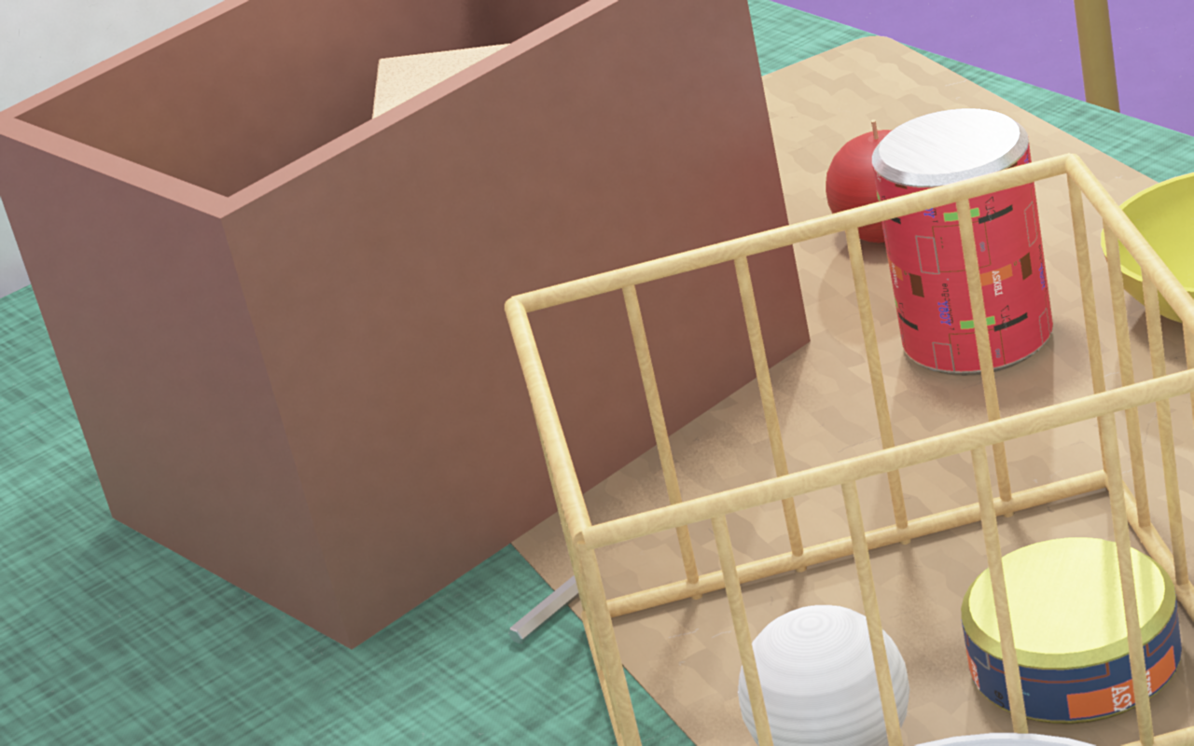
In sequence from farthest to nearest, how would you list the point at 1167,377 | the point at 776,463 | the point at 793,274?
the point at 793,274 → the point at 776,463 → the point at 1167,377

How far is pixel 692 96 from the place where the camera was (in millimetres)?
1249

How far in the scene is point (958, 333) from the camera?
1.275m

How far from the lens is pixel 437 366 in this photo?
118.6 cm

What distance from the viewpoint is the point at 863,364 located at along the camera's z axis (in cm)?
131.9

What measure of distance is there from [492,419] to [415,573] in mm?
78

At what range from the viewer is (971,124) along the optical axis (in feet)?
4.177

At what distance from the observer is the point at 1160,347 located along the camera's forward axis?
1.045 metres

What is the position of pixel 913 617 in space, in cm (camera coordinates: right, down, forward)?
(13.4, 10.4, 113.3)

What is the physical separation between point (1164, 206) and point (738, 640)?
0.472 m

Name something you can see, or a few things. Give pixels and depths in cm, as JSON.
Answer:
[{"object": "ball", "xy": [823, 680], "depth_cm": 101.5}]

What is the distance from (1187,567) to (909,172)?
23.4cm

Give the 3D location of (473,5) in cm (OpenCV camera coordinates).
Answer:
(-6.4, -19.1, 138.9)

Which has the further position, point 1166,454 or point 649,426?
point 649,426

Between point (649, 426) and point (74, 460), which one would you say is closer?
point (649, 426)

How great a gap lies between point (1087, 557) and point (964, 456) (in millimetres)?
153

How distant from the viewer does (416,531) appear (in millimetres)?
1204

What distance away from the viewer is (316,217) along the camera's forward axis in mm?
1120
